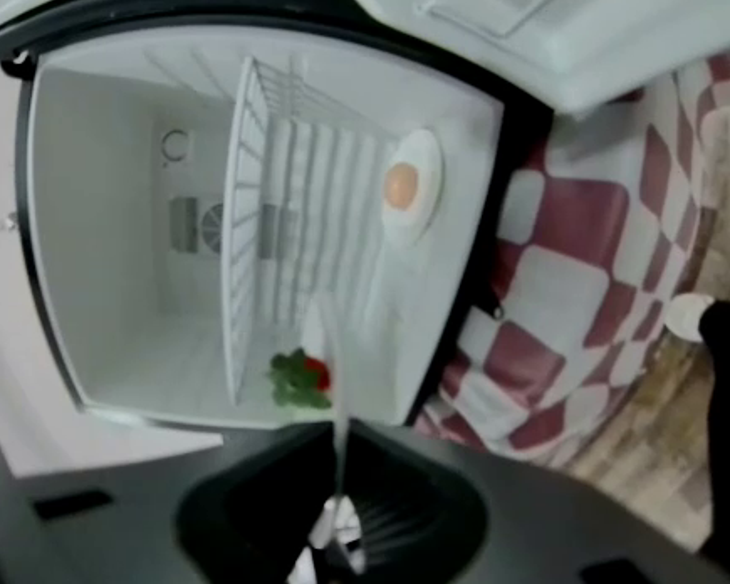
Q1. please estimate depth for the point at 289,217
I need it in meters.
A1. About 0.370 meters

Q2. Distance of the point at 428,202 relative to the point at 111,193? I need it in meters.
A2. About 0.377 meters

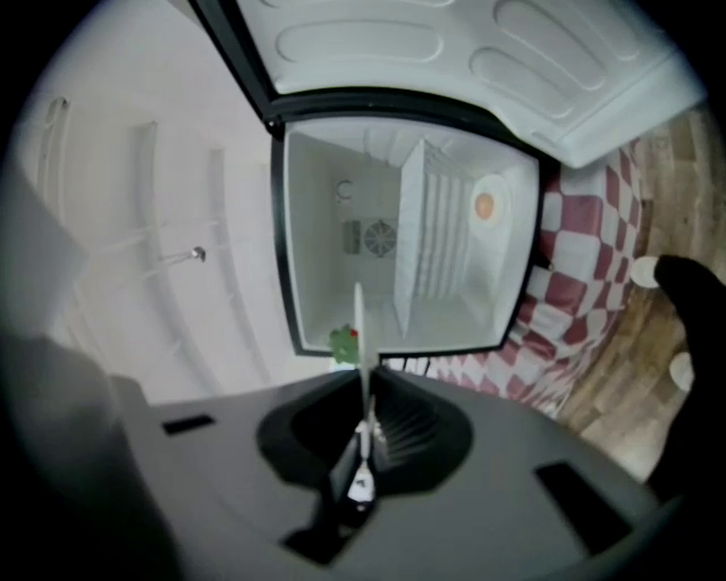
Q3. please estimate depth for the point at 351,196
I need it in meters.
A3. About 0.392 meters

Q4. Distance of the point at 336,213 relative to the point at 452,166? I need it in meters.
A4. About 0.287 meters

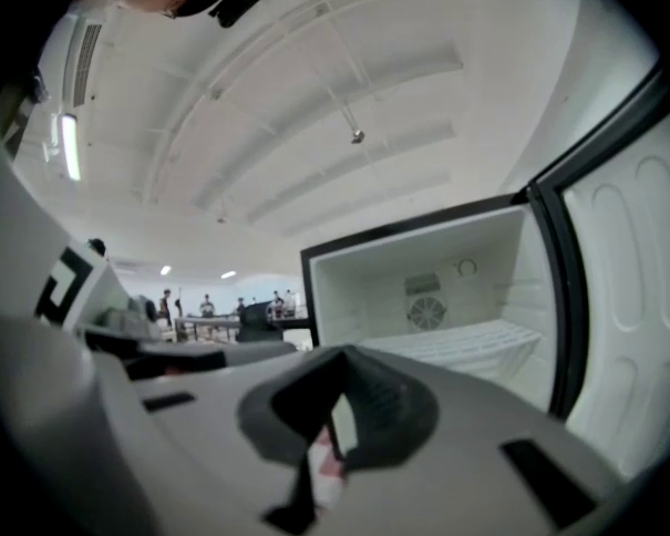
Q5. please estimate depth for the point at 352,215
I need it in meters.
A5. About 4.232 meters

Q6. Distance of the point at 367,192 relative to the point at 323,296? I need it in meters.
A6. About 3.847 meters

